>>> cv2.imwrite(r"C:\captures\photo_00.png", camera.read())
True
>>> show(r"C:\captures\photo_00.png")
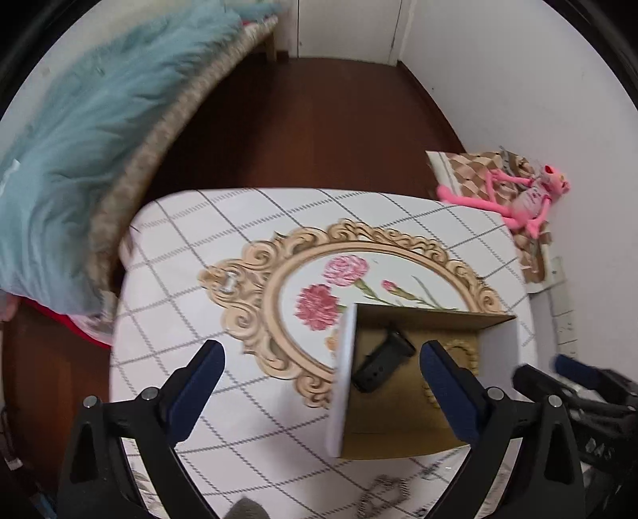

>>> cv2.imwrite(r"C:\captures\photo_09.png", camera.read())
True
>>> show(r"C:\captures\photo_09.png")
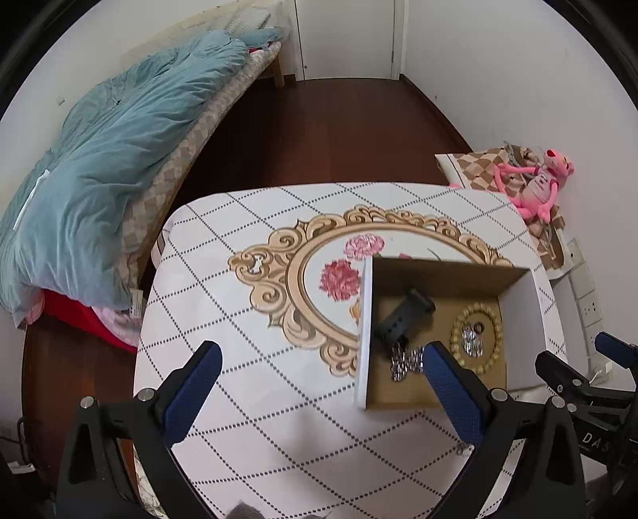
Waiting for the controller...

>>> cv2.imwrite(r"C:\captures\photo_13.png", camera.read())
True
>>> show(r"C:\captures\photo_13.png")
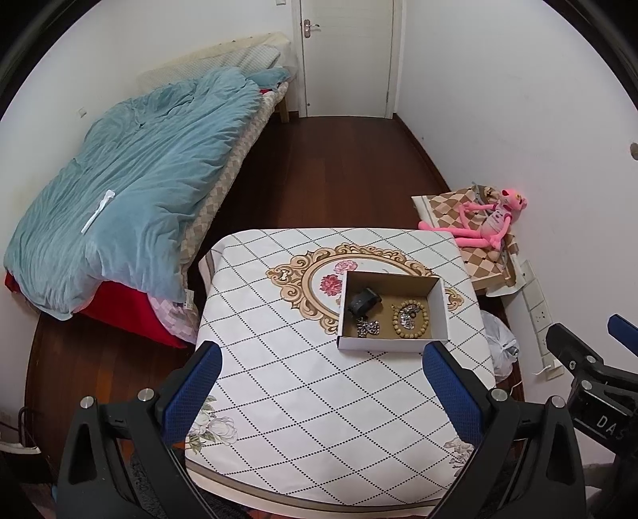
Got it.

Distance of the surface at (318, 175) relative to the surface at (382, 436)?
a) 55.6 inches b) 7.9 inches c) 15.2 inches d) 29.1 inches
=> a) 55.6 inches
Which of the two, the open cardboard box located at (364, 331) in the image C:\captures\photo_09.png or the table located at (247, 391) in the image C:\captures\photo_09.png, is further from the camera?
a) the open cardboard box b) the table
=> b) the table
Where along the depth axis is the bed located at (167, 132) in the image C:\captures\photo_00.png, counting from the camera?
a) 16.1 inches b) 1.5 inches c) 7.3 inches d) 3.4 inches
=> a) 16.1 inches
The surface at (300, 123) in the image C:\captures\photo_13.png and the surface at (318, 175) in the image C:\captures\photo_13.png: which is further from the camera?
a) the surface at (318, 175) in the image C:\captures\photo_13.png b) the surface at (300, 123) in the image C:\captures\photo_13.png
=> b) the surface at (300, 123) in the image C:\captures\photo_13.png
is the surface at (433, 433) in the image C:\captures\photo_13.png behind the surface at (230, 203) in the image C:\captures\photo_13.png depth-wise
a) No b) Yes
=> a) No
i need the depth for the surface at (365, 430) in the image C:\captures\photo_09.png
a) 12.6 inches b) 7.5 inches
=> b) 7.5 inches
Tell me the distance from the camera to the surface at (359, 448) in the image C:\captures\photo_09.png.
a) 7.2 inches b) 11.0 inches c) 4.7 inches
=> a) 7.2 inches
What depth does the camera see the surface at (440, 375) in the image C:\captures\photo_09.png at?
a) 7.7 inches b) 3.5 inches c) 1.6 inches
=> b) 3.5 inches
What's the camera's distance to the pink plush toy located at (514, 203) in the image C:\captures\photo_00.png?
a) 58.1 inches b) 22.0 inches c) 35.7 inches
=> b) 22.0 inches
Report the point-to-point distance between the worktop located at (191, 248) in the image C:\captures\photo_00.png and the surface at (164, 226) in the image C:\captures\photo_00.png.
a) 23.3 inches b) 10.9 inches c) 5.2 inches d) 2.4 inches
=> d) 2.4 inches
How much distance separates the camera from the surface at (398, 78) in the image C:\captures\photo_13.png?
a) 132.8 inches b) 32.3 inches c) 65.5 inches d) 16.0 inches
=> c) 65.5 inches
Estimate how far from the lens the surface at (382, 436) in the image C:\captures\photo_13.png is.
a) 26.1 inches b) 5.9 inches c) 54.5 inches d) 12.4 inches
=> d) 12.4 inches
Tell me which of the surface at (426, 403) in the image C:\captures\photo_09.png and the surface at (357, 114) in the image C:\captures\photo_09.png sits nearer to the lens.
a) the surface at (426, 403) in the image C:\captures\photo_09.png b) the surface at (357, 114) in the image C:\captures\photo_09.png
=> a) the surface at (426, 403) in the image C:\captures\photo_09.png
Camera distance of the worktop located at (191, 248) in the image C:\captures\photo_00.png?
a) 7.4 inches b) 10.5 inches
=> b) 10.5 inches
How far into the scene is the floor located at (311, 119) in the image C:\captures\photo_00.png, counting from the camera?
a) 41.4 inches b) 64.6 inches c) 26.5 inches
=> a) 41.4 inches
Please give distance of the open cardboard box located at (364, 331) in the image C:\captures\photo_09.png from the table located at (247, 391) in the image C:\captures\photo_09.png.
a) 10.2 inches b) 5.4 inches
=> b) 5.4 inches
